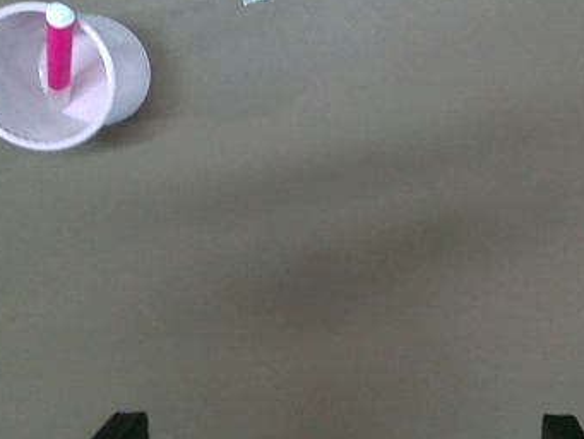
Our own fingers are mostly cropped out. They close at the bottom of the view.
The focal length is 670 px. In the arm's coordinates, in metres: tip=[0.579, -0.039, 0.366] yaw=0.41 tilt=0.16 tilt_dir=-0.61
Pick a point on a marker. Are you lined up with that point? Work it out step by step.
Marker: at (57, 48)
Where the gripper would land: (337, 149)
Error right in the picture ≈ -0.170 m
Error up in the picture ≈ 0.087 m
Picture right, in the arm's axes = (cos(yaw), sin(yaw)) = (cos(0.41), sin(0.41)) = (0.917, 0.399)
Picture up, in the arm's axes = (-sin(yaw), cos(yaw)) = (-0.399, 0.917)
Move = error right * picture right + error up * picture up = -0.170 * (0.917, 0.399) + 0.087 * (-0.399, 0.917) = (-0.191, 0.012) m
Target = tip + move = (0.579, -0.039) + (-0.191, 0.012) = (0.388, -0.027) m
Distance to move = sqrt((-0.191)^2 + 0.012^2) = 0.191 m
Lined up (within 0.02 m)? 0.191 >= 0.02, so no
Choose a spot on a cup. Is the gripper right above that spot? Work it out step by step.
Cup: at (9, 91)
Where the gripper would land: (337, 149)
Error right in the picture ≈ -0.218 m
Error up in the picture ≈ 0.059 m
Picture right, in the arm's axes = (cos(yaw), sin(yaw)) = (cos(0.41), sin(0.41)) = (0.917, 0.399)
Picture up, in the arm's axes = (-sin(yaw), cos(yaw)) = (-0.399, 0.917)
Move = error right * picture right + error up * picture up = -0.218 * (0.917, 0.399) + 0.059 * (-0.399, 0.917) = (-0.223, -0.033) m
Target = tip + move = (0.579, -0.039) + (-0.223, -0.033) = (0.356, -0.072) m
Distance to move = sqrt((-0.223)^2 + (-0.033)^2) = 0.225 m
Lined up (within 0.02 m)? 0.225 >= 0.02, so no
